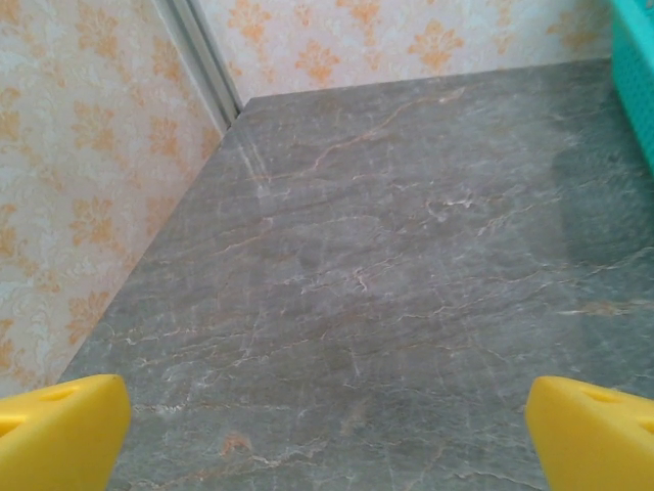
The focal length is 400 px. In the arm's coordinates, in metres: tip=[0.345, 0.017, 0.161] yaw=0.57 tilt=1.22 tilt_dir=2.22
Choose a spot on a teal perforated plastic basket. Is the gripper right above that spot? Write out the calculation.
Teal perforated plastic basket: at (629, 17)
Where the gripper would land: below the picture
Offset right in the picture: about 0.189 m
Offset up in the picture: about 0.243 m
Picture right, in the arm's axes = (cos(yaw), sin(yaw)) = (cos(0.57), sin(0.57)) = (0.842, 0.540)
Picture up, in the arm's axes = (-sin(yaw), cos(yaw)) = (-0.540, 0.842)
Move = offset right * picture right + offset up * picture up = 0.189 * (0.842, 0.540) + 0.243 * (-0.540, 0.842) = (0.028, 0.307) m
New position = tip + move = (0.345, 0.017) + (0.028, 0.307) = (0.373, 0.324) m
Length of the move = sqrt(0.028^2 + 0.307^2) = 0.308 m
Lined up (within 0.02 m)? 0.308 >= 0.02, so no
